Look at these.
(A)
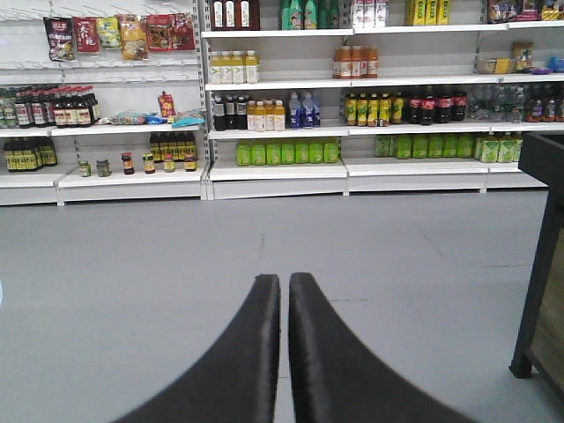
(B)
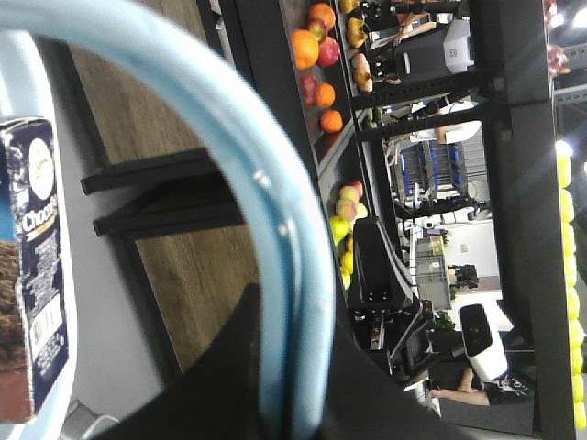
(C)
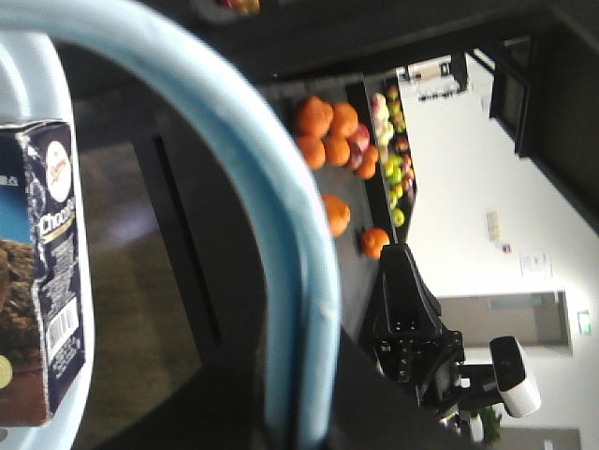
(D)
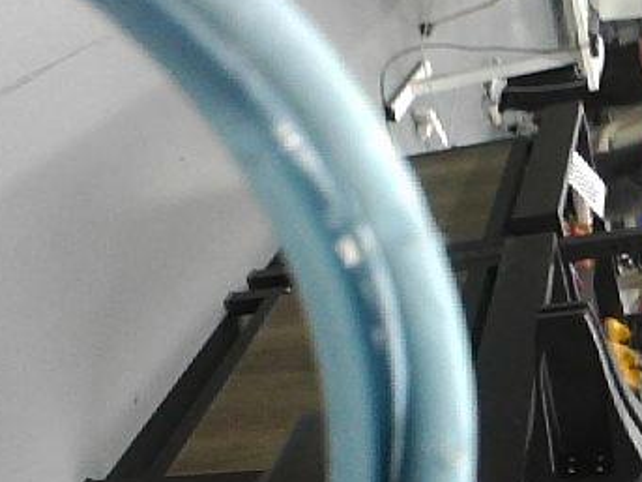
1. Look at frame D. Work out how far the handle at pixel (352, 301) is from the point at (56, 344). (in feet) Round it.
5 feet
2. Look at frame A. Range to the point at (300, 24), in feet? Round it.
8 feet
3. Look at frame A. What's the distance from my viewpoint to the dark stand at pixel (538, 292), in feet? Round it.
4 feet
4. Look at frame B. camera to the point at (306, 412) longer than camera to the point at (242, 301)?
no
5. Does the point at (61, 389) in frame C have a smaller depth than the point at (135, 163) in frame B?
yes
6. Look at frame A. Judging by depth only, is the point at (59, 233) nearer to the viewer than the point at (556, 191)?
no
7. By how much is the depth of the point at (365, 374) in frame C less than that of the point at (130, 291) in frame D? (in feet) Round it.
5 feet
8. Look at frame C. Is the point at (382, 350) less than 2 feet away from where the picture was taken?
yes
